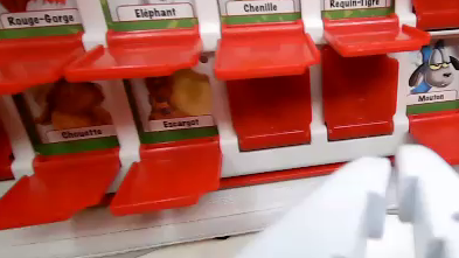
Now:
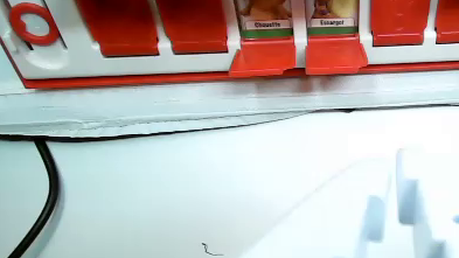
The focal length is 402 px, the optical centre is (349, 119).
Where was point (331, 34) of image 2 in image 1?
[179, 139]
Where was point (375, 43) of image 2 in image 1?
[243, 148]
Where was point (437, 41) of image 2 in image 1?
[329, 138]
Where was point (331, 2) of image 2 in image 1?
[174, 98]
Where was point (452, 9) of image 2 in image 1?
[343, 98]
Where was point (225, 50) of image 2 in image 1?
[10, 177]
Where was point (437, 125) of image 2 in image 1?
hidden
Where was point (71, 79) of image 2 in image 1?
out of view
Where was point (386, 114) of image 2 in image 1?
hidden
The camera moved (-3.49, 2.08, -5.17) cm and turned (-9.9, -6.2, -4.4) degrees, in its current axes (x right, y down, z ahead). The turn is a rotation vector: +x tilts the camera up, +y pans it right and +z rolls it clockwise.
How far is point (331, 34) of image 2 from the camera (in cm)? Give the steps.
Same point in image 1: (179, 139)
Lens distortion: small
Without the rotation = (179, 139) rotated by (9.9, 6.2, 4.4) degrees = (229, 59)
Disparity in x = 229 - 331 = -102 px
Pixels from centre = 229 - 349 = -120 px
Depth = (focal length · move right - pixels from centre · move ahead) / disparity = (402 · (-3.49) - (-120) · (-5.17)) / (-102) = (-1402.98 - 620.4) / (-102) = -2023.38 / (-102) = 19.8 cm
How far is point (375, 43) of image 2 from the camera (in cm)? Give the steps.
Same point in image 1: (243, 148)
Lens distortion: small
Without the rotation = (243, 148) rotated by (9.9, 6.2, 4.4) degrees = (289, 72)
Disparity in x = 289 - 375 = -86 px
Pixels from centre = 289 - 349 = -60 px
Depth = (focal length · move right - pixels from centre · move ahead) / disparity = (402 · (-3.49) - (-60) · (-5.17)) / (-86) = (-1402.98 - 310.2) / (-86) = -1713.18 / (-86) = 19.9 cm
